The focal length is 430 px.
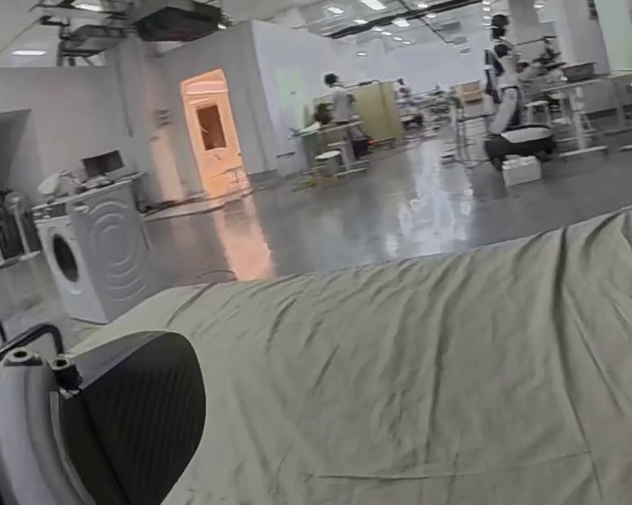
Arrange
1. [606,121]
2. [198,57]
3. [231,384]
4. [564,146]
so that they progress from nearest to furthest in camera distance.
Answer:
[231,384] → [564,146] → [606,121] → [198,57]

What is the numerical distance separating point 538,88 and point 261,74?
487.0cm

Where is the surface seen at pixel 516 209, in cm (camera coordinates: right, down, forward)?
(139.5, -26.7, 275.6)

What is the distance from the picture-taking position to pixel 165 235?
5.605 metres

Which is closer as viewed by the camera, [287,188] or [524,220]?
[524,220]

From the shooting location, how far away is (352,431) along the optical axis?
2.085 feet

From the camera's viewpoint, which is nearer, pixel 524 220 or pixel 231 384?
pixel 231 384

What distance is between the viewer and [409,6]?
6431 mm

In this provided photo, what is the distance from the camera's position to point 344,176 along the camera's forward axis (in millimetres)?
6120

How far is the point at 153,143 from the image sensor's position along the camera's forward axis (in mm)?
7555

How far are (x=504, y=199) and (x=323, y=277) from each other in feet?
7.606

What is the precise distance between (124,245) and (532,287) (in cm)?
271.6

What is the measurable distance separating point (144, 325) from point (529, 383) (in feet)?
3.627

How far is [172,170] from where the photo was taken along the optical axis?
309.18 inches

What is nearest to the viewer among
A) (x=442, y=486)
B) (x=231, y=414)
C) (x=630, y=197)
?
(x=442, y=486)

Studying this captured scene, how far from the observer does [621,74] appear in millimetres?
2903

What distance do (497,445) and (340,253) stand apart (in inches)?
105.79

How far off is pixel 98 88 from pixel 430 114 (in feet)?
20.489

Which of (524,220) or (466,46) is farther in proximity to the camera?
(466,46)

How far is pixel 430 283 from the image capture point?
3.384ft

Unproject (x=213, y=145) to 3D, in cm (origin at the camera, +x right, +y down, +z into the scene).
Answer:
(-198.3, -189.7, 785.9)

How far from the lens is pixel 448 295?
0.939 meters

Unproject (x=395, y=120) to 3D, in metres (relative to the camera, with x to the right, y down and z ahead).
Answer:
(1.316, -2.213, 6.853)
